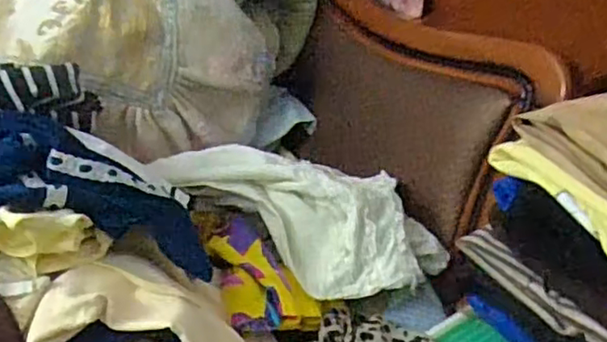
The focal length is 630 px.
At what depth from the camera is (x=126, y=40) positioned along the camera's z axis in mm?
810

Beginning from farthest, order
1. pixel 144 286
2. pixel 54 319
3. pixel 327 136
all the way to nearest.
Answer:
1. pixel 327 136
2. pixel 144 286
3. pixel 54 319

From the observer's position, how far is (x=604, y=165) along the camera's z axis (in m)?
0.555

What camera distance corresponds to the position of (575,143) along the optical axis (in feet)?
1.894

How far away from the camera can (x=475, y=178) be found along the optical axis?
74.9 cm

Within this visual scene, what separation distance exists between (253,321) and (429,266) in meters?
0.226

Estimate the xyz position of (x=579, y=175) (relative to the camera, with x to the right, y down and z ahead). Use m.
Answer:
(0.250, 0.004, 0.568)

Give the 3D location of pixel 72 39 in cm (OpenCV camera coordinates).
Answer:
(-28.3, -16.0, 76.9)

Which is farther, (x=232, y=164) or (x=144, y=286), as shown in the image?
(x=232, y=164)

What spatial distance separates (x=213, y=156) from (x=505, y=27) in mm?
424

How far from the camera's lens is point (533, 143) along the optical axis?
0.606m

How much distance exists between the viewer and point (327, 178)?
712 millimetres

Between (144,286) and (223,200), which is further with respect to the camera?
(223,200)

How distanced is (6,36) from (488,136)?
0.599 m

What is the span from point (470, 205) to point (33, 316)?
0.493m

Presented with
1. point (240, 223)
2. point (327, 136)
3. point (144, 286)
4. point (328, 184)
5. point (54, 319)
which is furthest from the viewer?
point (327, 136)

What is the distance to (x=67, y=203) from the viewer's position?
54.9 centimetres

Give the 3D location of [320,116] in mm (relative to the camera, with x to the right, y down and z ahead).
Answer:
(26, -83, 958)

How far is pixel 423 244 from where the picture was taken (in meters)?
0.745

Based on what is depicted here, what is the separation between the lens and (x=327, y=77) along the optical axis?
950 millimetres

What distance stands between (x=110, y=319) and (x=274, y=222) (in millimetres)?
257

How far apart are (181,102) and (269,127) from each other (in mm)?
145

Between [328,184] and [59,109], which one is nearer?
[59,109]
